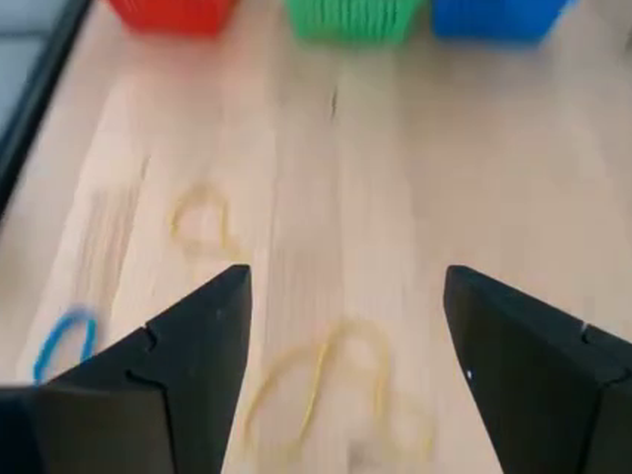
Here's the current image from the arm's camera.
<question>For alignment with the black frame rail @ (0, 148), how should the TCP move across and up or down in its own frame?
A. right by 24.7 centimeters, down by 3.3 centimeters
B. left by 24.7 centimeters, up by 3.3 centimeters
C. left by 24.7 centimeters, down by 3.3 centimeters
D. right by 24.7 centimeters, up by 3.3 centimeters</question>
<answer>C</answer>
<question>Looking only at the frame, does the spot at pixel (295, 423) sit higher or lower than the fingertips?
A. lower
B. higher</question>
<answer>A</answer>
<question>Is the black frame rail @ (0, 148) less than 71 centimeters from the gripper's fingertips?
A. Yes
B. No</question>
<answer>A</answer>
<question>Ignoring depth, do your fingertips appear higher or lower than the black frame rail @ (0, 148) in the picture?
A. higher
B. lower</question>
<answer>B</answer>
